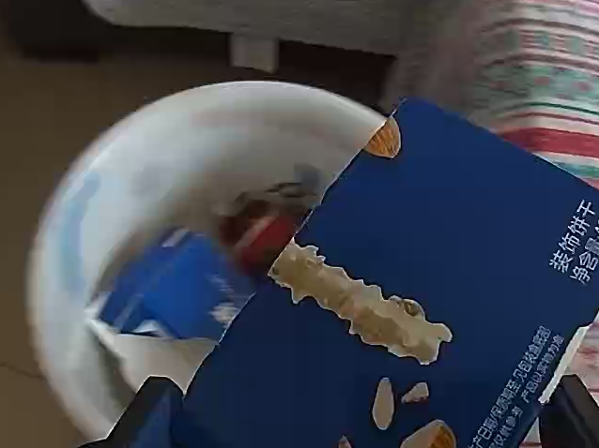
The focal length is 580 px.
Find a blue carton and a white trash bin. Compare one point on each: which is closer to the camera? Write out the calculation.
Blue carton: pixel (391, 361), depth ≈ 10.5 cm
White trash bin: pixel (161, 171), depth ≈ 27.8 cm
Comparison: 10.5 < 27.8
Answer: blue carton
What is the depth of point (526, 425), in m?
0.099
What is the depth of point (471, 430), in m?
0.099
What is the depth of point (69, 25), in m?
0.579
